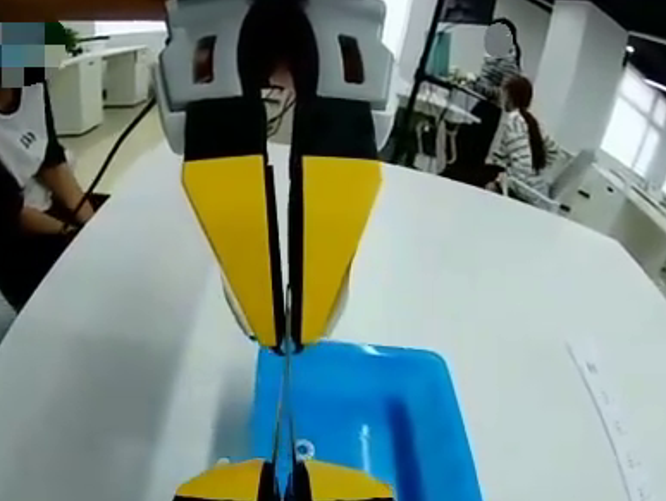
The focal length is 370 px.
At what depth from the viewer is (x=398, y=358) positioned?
8.95 inches

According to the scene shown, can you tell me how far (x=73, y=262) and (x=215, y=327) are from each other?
6.70 inches

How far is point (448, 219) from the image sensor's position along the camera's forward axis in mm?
558

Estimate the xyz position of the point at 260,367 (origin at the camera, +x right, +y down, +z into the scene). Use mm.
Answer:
(-40, 66, 195)

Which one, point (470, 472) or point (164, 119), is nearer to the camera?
point (164, 119)

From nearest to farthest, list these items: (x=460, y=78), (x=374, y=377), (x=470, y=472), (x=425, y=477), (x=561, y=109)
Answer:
1. (x=470, y=472)
2. (x=425, y=477)
3. (x=374, y=377)
4. (x=460, y=78)
5. (x=561, y=109)

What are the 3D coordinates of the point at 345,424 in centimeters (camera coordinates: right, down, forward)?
(1.0, 11.6, 22.6)

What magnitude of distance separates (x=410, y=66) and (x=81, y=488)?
432.8cm

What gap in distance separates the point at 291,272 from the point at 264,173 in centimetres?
2.6

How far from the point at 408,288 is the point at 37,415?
0.356 meters

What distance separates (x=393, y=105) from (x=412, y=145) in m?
2.354

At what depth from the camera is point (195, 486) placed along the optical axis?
0.073 metres

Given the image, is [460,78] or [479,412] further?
[460,78]

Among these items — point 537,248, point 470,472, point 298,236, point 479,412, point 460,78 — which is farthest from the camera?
point 460,78

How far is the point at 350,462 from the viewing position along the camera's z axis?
0.664 ft

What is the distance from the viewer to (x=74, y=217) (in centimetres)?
70.0

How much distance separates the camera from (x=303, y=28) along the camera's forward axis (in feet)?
0.379

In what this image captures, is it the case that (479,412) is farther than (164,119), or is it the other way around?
(479,412)

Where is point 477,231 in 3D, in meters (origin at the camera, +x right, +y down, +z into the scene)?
(0.230, -0.035, 0.548)

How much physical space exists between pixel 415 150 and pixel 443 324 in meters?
2.181

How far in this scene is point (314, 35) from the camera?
11.1 centimetres

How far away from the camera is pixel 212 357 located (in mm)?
249

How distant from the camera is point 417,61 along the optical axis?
3.660 m
